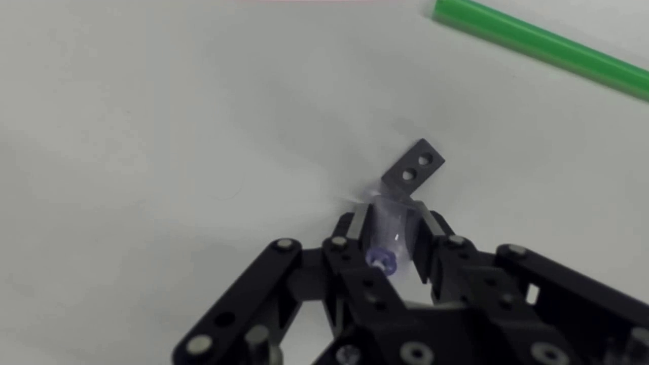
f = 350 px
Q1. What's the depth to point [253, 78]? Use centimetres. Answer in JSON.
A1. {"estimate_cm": 14.5}

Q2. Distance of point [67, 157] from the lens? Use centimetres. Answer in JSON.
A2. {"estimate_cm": 14.6}

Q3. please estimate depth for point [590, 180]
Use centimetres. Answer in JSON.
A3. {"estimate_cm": 17.4}

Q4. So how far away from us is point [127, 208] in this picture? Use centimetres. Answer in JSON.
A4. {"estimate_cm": 15.4}

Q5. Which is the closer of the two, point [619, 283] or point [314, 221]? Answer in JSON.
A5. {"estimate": "point [314, 221]"}

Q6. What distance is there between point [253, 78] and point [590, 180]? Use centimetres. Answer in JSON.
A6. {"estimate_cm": 17.2}

